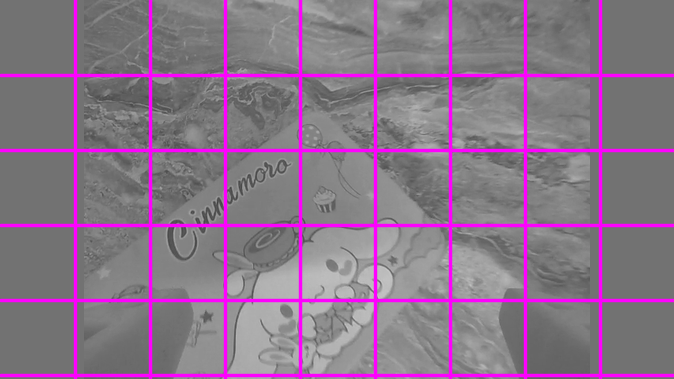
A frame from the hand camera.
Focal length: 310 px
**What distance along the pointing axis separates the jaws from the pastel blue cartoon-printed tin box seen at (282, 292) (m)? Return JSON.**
{"result_m": 0.059}

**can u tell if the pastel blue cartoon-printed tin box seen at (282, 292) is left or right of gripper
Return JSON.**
{"result": "left"}

